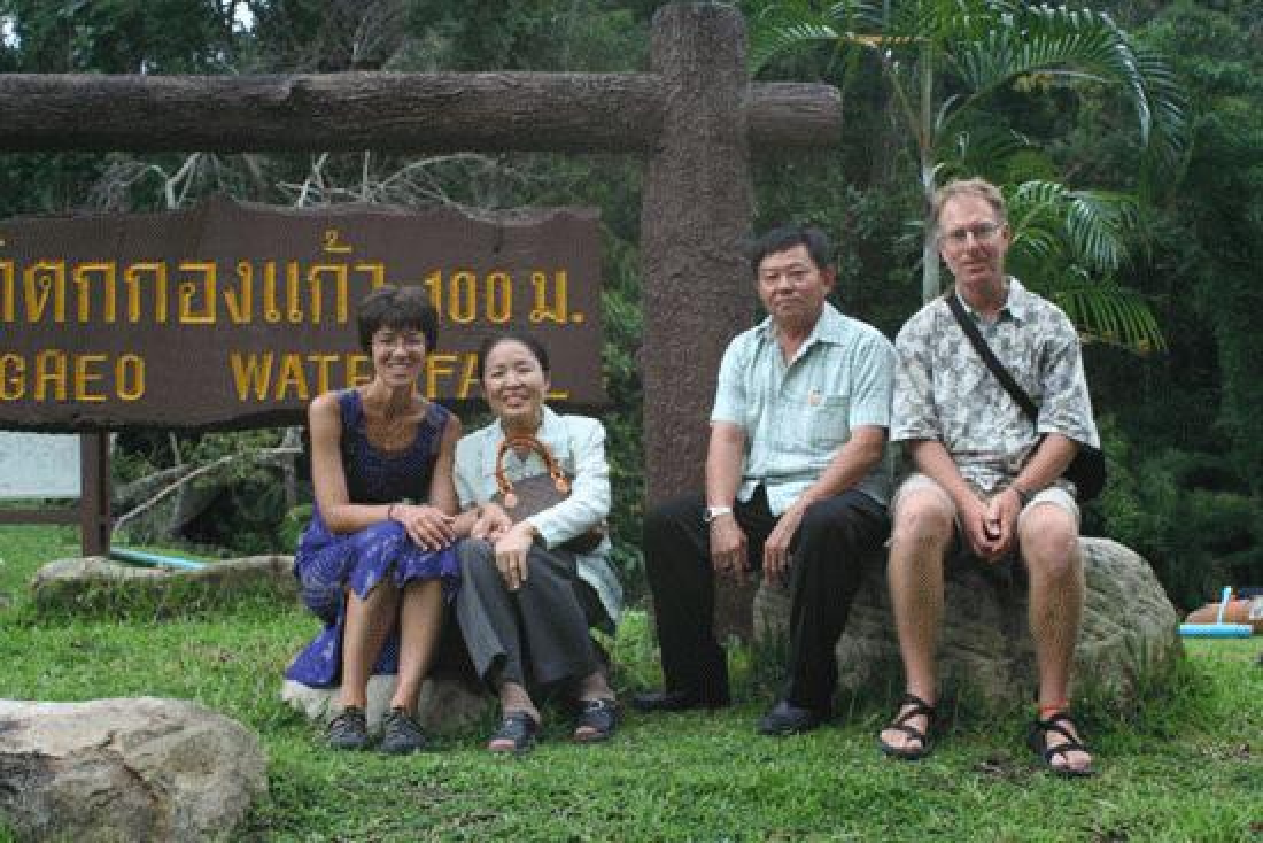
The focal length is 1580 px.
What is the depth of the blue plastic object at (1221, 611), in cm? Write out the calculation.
Edges: (1178, 627), (1253, 628)
Physical size ≈ 37.3 cm
Size in pixels = √((1253 − 1178)² + (628 − 627)²) = 75 px
Depth = focal length × physical size ÷ size in pixels = 1580 × 37.3 ÷ 75 = 785.8 cm
